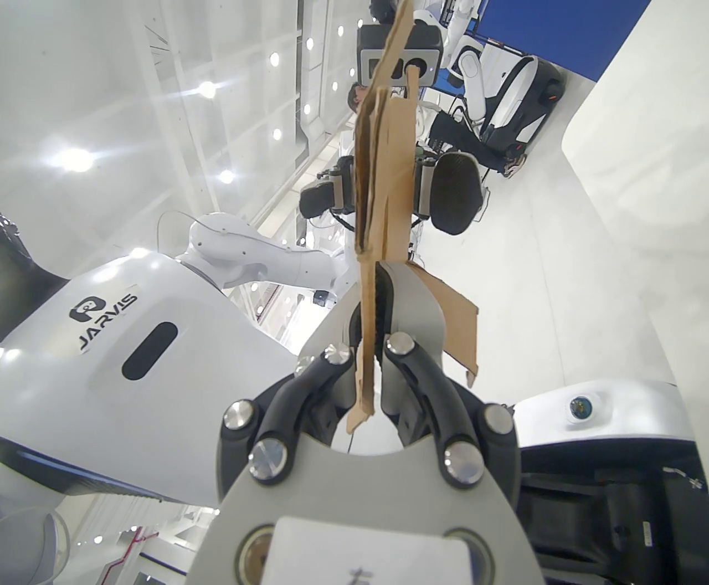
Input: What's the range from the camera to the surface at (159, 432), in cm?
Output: 26.2
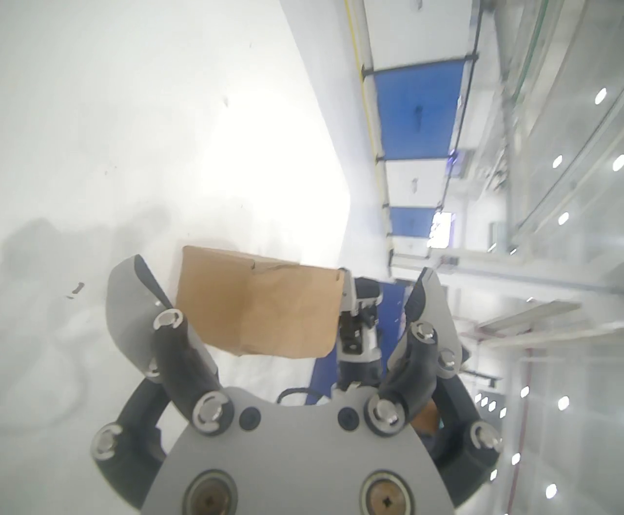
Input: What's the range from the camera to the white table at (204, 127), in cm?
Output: 21.3
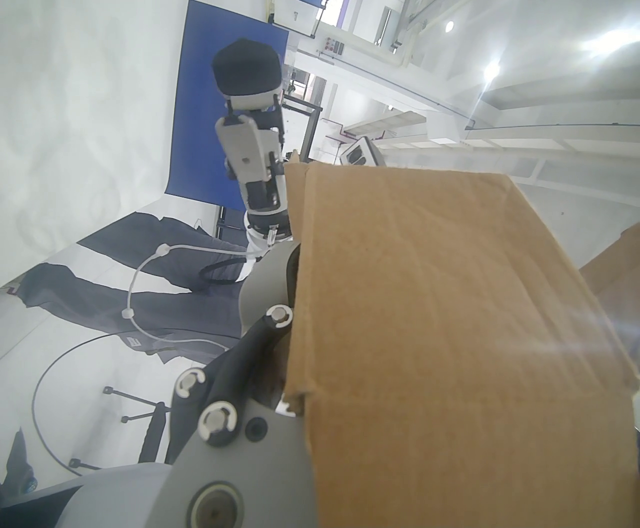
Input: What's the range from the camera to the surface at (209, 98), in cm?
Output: 47.8
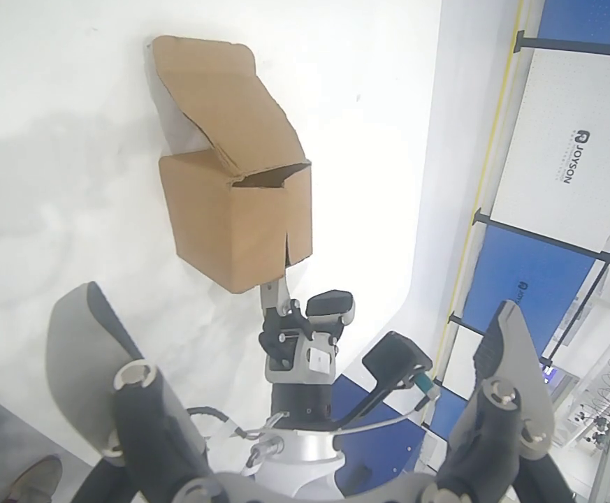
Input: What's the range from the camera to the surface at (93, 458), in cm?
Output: 29.2
